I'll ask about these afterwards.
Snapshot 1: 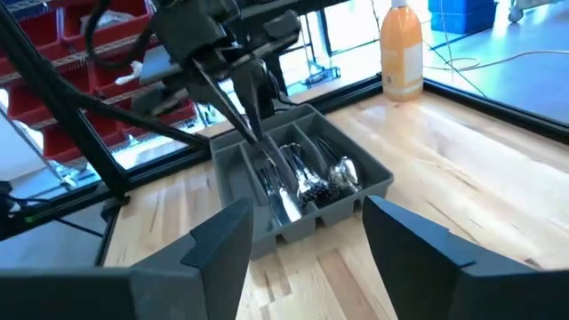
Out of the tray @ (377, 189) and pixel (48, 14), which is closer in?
Of the two, the tray @ (377, 189) and pixel (48, 14), the one nearest the camera is the tray @ (377, 189).
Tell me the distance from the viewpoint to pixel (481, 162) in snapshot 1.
The camera is separated from pixel (481, 162) in snapshot 1 by 43.7 cm.
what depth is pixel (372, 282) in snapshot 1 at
Relative to the camera, pixel (372, 282) in snapshot 1 sits at a depth of 32.9 cm.
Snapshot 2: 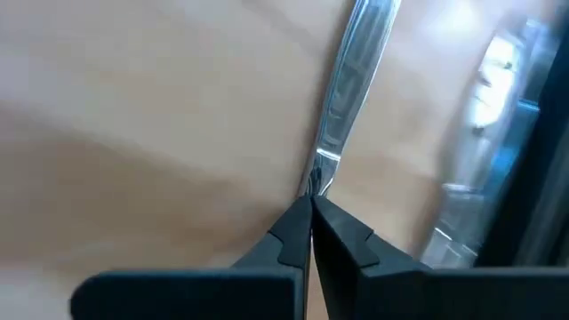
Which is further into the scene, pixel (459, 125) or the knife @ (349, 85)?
Comparing the knife @ (349, 85) and pixel (459, 125), the more distant object is pixel (459, 125).
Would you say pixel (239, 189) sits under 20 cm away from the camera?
yes
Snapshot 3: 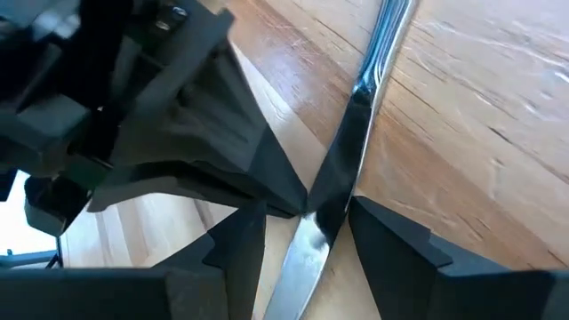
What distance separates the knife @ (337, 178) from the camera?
The distance between the lens and the knife @ (337, 178) is 11.6 cm.
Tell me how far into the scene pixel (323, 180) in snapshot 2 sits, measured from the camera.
The z-distance from the camera to pixel (323, 180) in snapshot 2 is 11.8 cm.
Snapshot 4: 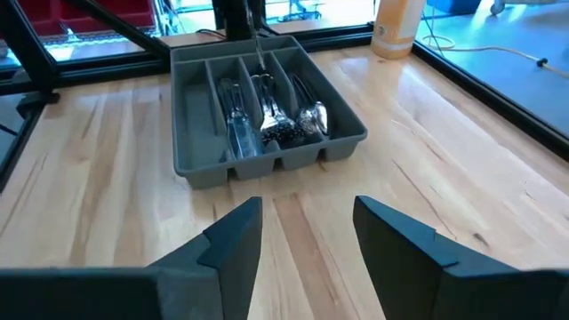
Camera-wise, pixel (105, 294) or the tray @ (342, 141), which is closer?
Weighing pixel (105, 294) against the tray @ (342, 141) for camera distance, the nearer is pixel (105, 294).
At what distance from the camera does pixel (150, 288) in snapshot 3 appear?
Looking through the camera, pixel (150, 288) in snapshot 3 is about 3.4 cm away.
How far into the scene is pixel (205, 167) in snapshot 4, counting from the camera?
Pixel (205, 167) in snapshot 4 has a depth from the camera of 32.5 cm.
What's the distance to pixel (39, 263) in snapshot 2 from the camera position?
Measured from the camera, pixel (39, 263) in snapshot 2 is 8.1 cm away.
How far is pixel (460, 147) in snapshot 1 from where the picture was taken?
Along the camera's viewing axis, pixel (460, 147) in snapshot 1 is 47.7 cm out.
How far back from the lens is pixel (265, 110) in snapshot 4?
By my estimate, pixel (265, 110) in snapshot 4 is 44.4 cm from the camera.
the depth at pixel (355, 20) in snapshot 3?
The camera is separated from pixel (355, 20) in snapshot 3 by 12.3 cm.
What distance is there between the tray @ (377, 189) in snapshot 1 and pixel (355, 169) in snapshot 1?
As the crow flies, the tray @ (377, 189) in snapshot 1 to pixel (355, 169) in snapshot 1 is 8.0 cm.
